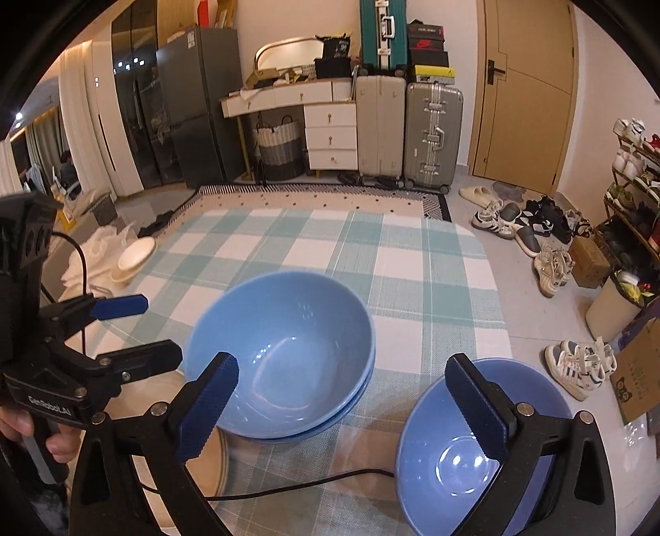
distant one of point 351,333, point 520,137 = point 520,137
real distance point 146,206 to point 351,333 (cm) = 300
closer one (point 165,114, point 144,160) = point 165,114
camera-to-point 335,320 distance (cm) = 28
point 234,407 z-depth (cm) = 22
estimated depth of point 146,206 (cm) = 210
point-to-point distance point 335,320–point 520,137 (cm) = 265
